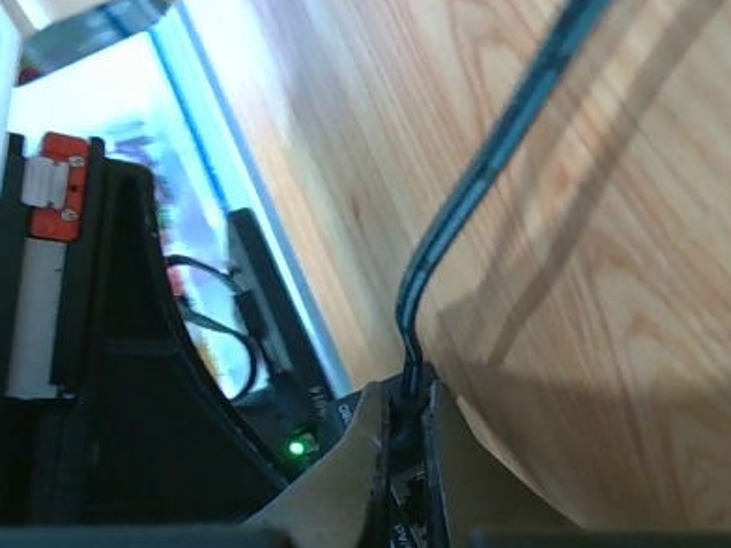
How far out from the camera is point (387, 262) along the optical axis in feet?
0.548

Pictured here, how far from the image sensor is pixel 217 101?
0.299 metres

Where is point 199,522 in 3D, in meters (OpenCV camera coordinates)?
(-0.039, 0.058, 0.170)

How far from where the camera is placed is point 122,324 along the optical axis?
0.519ft

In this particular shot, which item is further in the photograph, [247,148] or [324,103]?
[247,148]

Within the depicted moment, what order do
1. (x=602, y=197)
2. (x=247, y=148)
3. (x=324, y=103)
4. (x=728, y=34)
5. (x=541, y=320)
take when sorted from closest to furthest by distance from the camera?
(x=728, y=34), (x=602, y=197), (x=541, y=320), (x=324, y=103), (x=247, y=148)

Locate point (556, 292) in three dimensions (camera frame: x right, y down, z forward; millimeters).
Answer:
(27, 3, 101)

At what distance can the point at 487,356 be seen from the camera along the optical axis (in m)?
0.131

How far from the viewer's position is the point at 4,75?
137mm

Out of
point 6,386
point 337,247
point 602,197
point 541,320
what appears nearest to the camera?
point 602,197

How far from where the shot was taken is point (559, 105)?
0.085 metres

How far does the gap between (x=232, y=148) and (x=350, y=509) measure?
0.786ft

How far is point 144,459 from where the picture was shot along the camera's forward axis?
0.164 meters

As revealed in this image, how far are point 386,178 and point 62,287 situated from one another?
6.5cm

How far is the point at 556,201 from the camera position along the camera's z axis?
0.305ft

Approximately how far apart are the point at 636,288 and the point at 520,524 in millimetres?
30

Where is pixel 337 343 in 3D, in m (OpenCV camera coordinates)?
(-0.009, 0.024, 0.247)

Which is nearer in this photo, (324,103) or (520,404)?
(520,404)

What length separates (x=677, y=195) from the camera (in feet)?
0.236

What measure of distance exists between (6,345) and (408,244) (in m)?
0.077

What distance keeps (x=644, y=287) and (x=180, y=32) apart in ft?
0.931

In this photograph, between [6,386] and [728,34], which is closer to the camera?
[728,34]

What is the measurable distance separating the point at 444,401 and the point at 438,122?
0.048 metres
